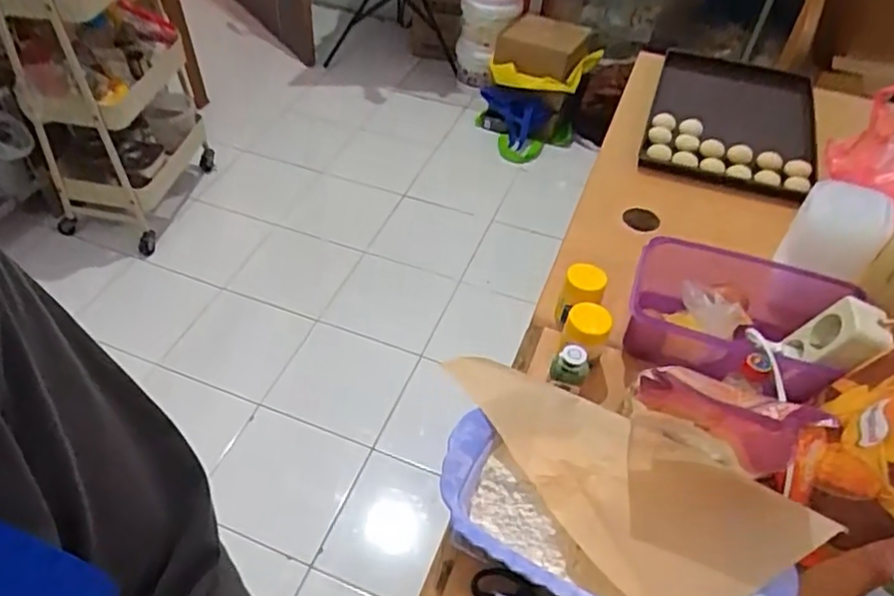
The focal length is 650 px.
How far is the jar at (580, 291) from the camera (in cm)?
72.8
